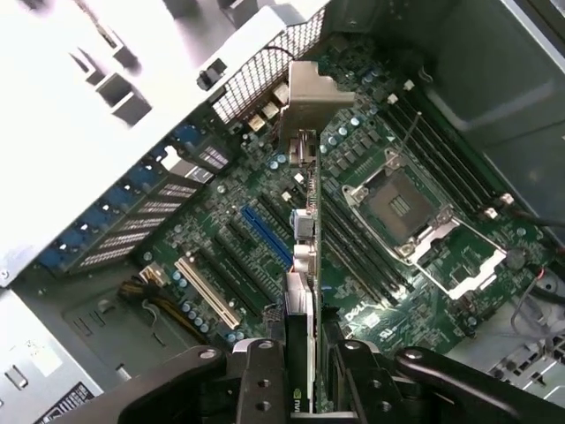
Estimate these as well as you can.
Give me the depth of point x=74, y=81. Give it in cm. 36.4 cm.
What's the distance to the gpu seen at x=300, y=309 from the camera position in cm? 14.2 cm.
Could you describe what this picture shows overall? The camera looks down into an open computer case with a green circuit board inside. A black gripper at the bottom edge holds a card upright over the board. The metal sides of the case surround the board, with a row of blue slot pieces on the left.
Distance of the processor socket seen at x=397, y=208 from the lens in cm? 34.3 cm.
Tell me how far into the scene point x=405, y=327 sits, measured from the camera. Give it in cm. 34.5 cm.
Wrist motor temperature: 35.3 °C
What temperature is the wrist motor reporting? 35.3 °C
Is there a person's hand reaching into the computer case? No, there is no hand in view.
